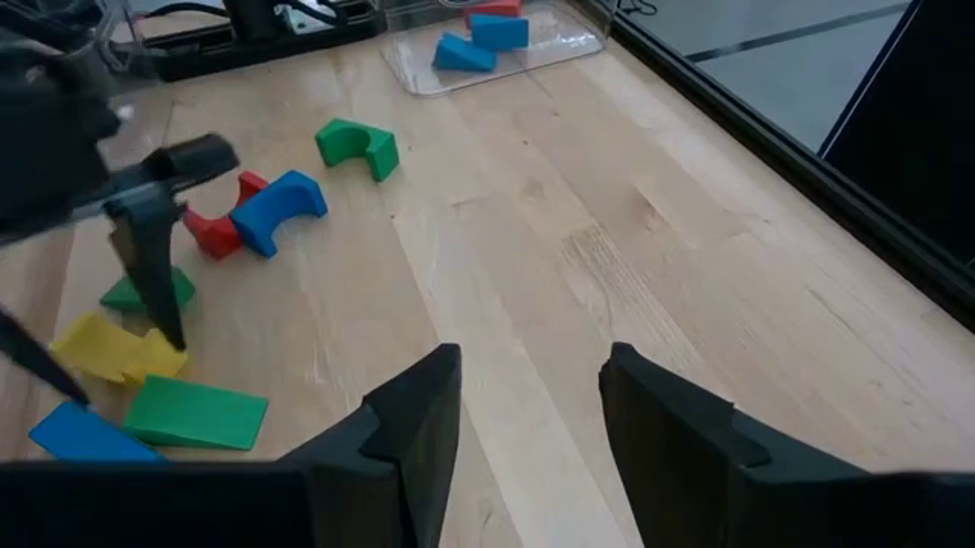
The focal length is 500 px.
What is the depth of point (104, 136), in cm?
19.0
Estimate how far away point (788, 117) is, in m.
1.848
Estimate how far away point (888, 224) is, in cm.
32.8
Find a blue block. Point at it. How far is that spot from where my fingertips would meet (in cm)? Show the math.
Where the fingertips would meet: at (539, 360), depth ≈ 10.9 cm
Blue block: at (293, 198), depth ≈ 37.2 cm
Ahead = object depth − fingertip depth = 37.2 − 10.9 = 26.3 cm
Right of the fingertips ≈ -16.0 cm
Down from the fingertips ≈ -7.7 cm
Straight-line distance = √(ahead² + right² + down²) = √(26.3² + (-16.0)² + (-7.7)²) = 31.7 cm
